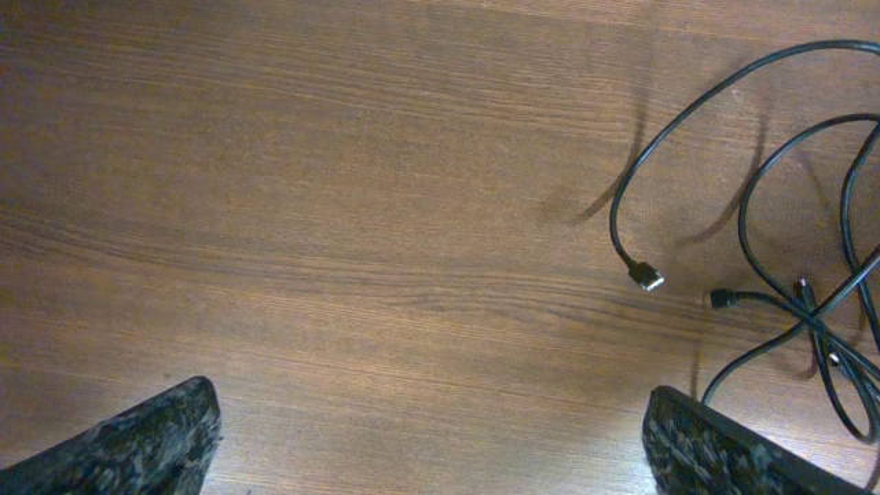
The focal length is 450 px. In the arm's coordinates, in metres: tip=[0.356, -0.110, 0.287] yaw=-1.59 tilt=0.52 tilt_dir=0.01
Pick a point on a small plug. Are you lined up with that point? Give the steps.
Small plug: pixel (646, 275)
Spot straight below the gripper: (444, 310)
Gap right in the image ≈ 0.172 m
Gap up in the image ≈ 0.032 m
Image right, in the arm's axes = (cos(yaw), sin(yaw)) = (cos(-1.59), sin(-1.59)) = (-0.019, -1.000)
Image up, in the arm's axes = (-sin(yaw), cos(yaw)) = (1.000, -0.019)
Move = gap right × image right + gap up × image up = 0.172 × (-0.019, -1.000) + 0.032 × (1.000, -0.019) = (0.029, -0.173) m
Target = tip + move = (0.356, -0.110) + (0.029, -0.173) = (0.385, -0.283) m
Distance to move = √(0.029² + (-0.173)²) = 0.175 m
Lined up (within 0.02 m)? 0.175 ≥ 0.02, so no
